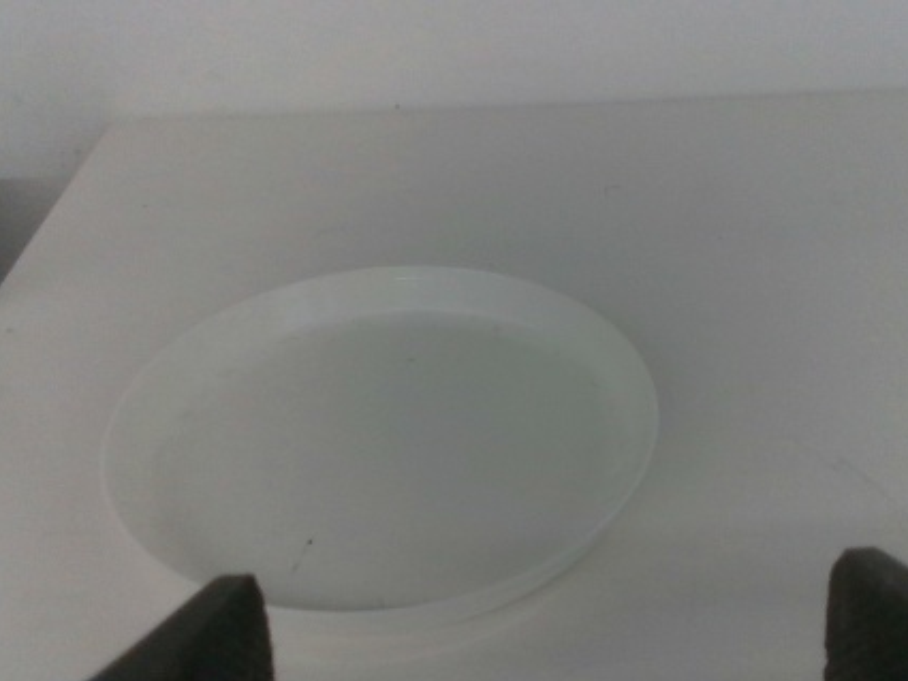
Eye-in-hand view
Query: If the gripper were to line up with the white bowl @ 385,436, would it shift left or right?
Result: left
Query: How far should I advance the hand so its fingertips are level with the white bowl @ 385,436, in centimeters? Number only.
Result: 21.8
